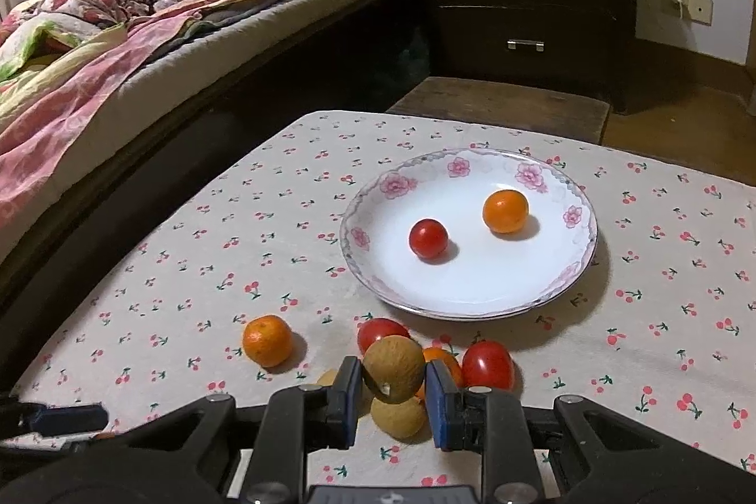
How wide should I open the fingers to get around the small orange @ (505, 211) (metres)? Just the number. 0.036
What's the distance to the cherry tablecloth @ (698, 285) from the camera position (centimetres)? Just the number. 25.7
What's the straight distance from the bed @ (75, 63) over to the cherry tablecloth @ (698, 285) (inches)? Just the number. 26.7
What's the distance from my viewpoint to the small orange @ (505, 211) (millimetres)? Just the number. 305
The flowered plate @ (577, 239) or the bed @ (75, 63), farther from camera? bed
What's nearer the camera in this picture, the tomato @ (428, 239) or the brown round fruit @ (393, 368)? brown round fruit
